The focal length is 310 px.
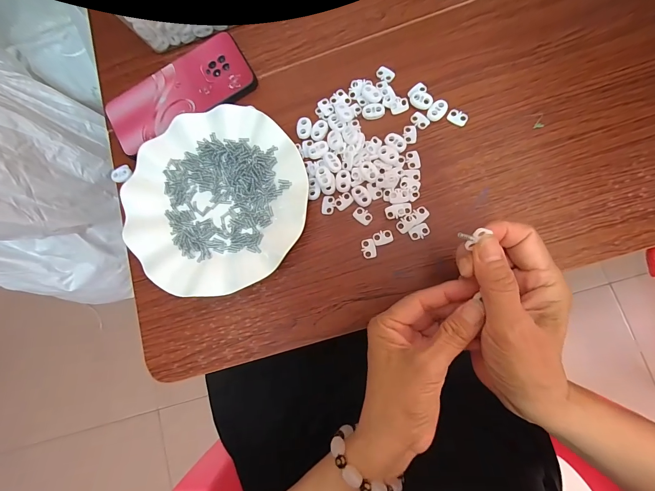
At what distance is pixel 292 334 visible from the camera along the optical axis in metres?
0.291

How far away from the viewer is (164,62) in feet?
1.166

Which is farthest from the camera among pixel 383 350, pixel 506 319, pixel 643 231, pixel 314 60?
pixel 314 60

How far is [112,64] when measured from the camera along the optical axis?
374 millimetres

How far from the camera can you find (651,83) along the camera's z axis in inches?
11.01

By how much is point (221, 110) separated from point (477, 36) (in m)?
0.273

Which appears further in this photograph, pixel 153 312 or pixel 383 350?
pixel 153 312

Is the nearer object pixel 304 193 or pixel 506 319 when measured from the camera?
pixel 506 319

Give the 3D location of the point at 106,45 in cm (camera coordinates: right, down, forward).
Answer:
(-27.6, -25.0, 38.2)

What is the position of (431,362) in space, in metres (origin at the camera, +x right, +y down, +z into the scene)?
(0.068, 0.077, 0.201)

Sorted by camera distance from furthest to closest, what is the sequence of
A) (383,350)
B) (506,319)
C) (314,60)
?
1. (314,60)
2. (383,350)
3. (506,319)

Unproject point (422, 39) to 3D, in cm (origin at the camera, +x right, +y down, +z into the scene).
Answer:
(9.9, -21.6, 31.9)

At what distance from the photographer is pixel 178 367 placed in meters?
0.300

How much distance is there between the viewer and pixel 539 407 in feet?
0.647

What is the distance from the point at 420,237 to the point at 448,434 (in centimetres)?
24.0

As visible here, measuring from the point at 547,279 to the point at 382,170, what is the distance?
0.543ft

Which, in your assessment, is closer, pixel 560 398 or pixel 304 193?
pixel 560 398

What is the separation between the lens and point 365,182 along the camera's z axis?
0.302 m

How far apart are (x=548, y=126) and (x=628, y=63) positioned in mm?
92

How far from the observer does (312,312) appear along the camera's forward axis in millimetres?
293

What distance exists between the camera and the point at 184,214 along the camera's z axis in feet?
1.045

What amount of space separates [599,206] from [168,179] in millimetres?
416

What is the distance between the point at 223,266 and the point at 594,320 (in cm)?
88.3
